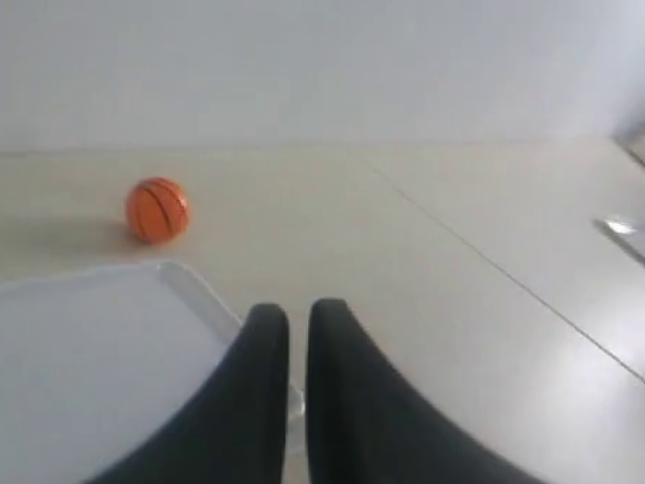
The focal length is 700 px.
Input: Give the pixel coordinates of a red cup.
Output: This photo doesn't show any red cup.
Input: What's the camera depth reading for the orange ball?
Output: Seen from the camera, the orange ball lies at a depth of 0.635 m.
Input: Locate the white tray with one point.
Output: x=17, y=357
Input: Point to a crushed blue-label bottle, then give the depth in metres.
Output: The camera can't see the crushed blue-label bottle from here.
